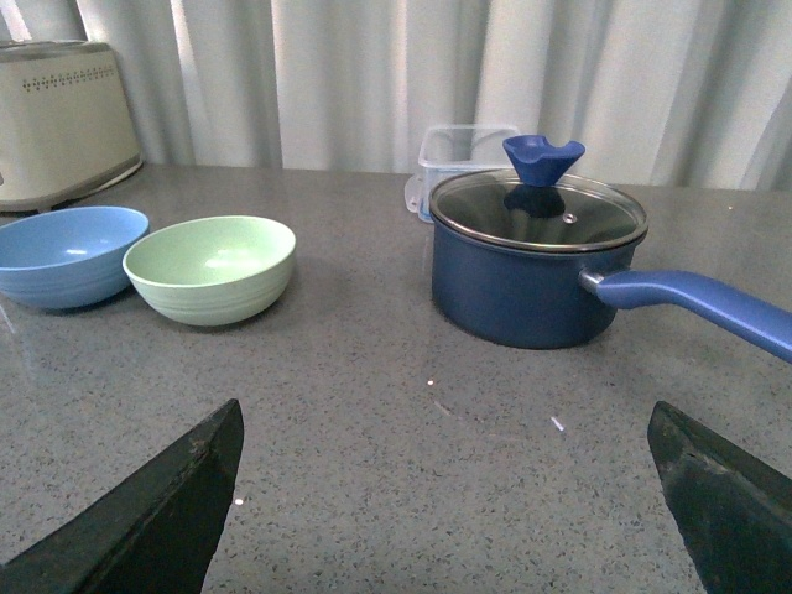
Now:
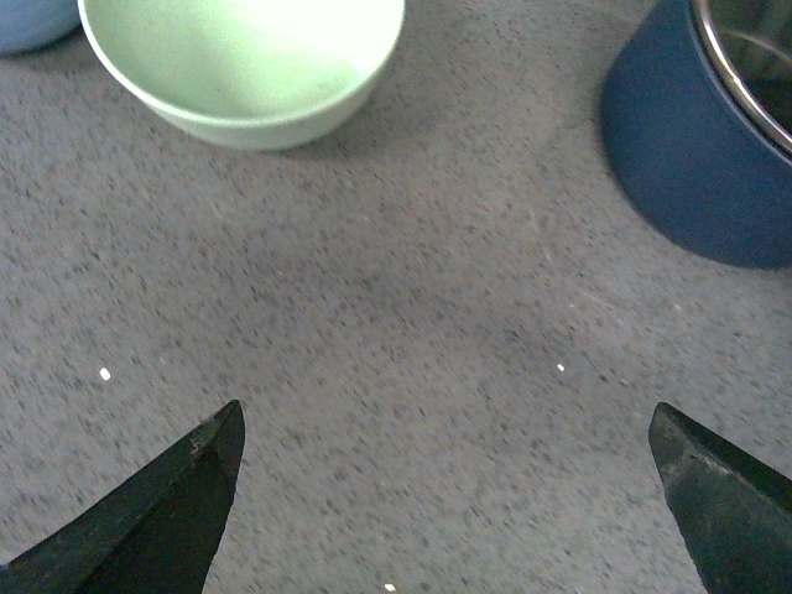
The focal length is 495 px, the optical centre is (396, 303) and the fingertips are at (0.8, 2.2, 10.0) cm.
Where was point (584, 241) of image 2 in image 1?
[434, 351]
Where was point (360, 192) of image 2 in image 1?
[278, 345]
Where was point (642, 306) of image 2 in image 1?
[482, 376]
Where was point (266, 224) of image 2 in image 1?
[213, 366]
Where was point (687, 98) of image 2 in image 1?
[461, 254]
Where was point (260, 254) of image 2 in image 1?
[206, 380]
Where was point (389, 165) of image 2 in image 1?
[298, 332]
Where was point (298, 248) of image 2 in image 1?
[234, 374]
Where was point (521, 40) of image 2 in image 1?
[382, 276]
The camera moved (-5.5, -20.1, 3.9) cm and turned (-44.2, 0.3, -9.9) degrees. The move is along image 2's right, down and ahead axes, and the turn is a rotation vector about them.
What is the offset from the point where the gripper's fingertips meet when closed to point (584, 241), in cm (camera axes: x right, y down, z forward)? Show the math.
Match in image 1: (434, 351)
Lens distortion: small
Without the rotation = (434, 351) rotated by (44.2, -0.3, 9.9) degrees = (471, -82)
Disparity in y = -82 − 241 = -323 px
Pixels from centre = -82 − 303 = -385 px
Depth = (focal length × move down − pixels from centre × move ahead) / disparity = (495 × (-20.1) − (-385) × 3.9) / (-323) = (-9949.5 − (-1501.5)) / (-323) = -8448 / (-323) = 26.2 cm
Right of the camera = (x − centre x) × depth / focal length = (584 − 396) × 26.2 / 495 = 10.0 cm
Down from the camera = (y − centre y) × depth / focal length = (241 − 303) × 26.2 / 495 = -3.3 cm
Offset = (right, down, depth) − fingertips = (10.0, -3.3, 26.2) − (0.8, 2.2, 10.0) = (9.2, -5.5, 16.2) cm
Between the fingers? no
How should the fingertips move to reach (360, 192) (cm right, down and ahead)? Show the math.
Match in image 1: (278, 345)
Lens distortion: small
Without the rotation = (278, 345) rotated by (44.2, -0.3, 9.9) degrees = (272, -134)
Disparity in y = -134 − 192 = -326 px
Pixels from centre = -134 − 303 = -437 px
Depth = (focal length × move down − pixels from centre × move ahead) / disparity = (495 × (-20.1) − (-437) × 3.9) / (-326) = (-9949.5 − (-1704.3)) / (-326) = -8245.2 / (-326) = 25.3 cm
Right of the camera = (x − centre x) × depth / focal length = (360 − 396) × 25.3 / 495 = -1.8 cm
Down from the camera = (y − centre y) × depth / focal length = (192 − 303) × 25.3 / 495 = -5.7 cm
Offset = (right, down, depth) − fingertips = (-1.8, -5.7, 25.3) − (0.8, 2.2, 10.0) = (-2.6, -7.9, 15.3) cm
Between the fingers? no
